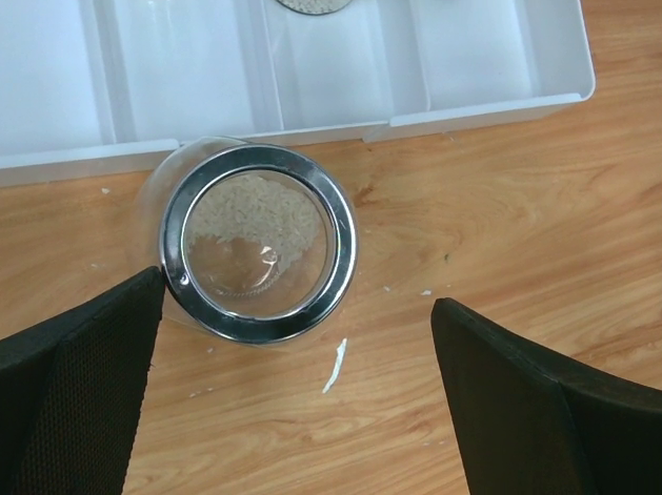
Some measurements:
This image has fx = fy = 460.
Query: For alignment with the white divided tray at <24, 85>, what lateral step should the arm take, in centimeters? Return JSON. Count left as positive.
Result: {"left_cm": 15}
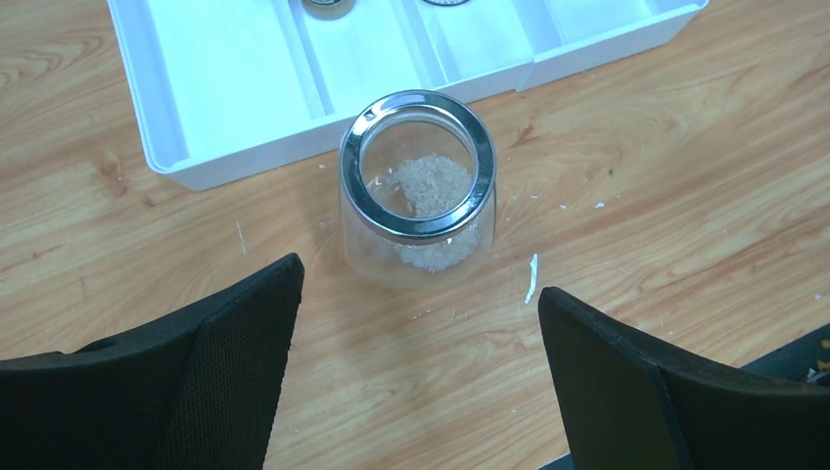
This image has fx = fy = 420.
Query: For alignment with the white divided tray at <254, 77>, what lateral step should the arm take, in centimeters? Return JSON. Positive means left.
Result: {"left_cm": 12}
